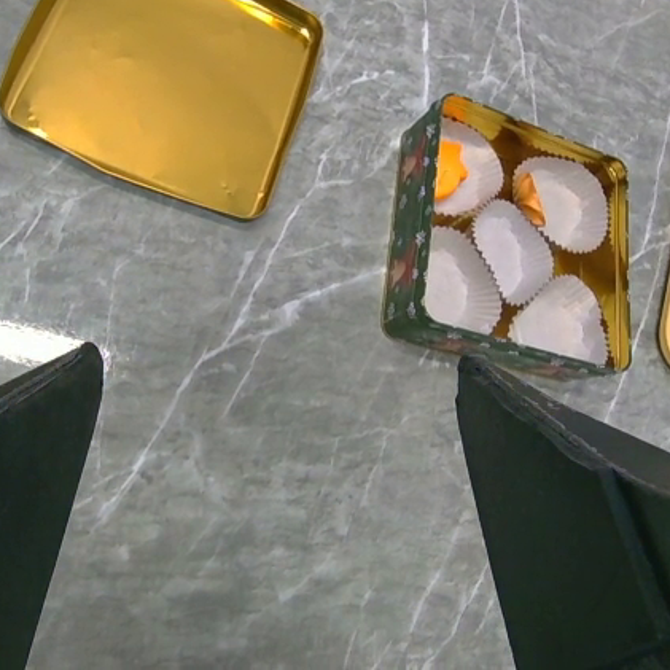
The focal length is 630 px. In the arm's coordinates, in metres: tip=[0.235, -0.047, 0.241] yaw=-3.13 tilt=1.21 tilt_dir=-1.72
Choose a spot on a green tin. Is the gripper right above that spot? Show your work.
Green tin: pixel (408, 276)
Where the gripper would land: (140, 432)
Offset right in the picture: about 0.157 m
Offset up in the picture: about 0.103 m
Picture right, in the arm's axes = (cos(yaw), sin(yaw)) = (cos(-3.13), sin(-3.13)) = (-1.000, -0.012)
Picture up, in the arm's axes = (-sin(yaw), cos(yaw)) = (0.012, -1.000)
Move = offset right * picture right + offset up * picture up = 0.157 * (-1.000, -0.012) + 0.103 * (0.012, -1.000) = (-0.156, -0.105) m
Goal = tip + move = (0.235, -0.047) + (-0.156, -0.105) = (0.079, -0.152) m
Distance to move = sqrt((-0.156)^2 + (-0.105)^2) = 0.188 m
Lined up (within 0.02 m)? 0.188 >= 0.02, so no
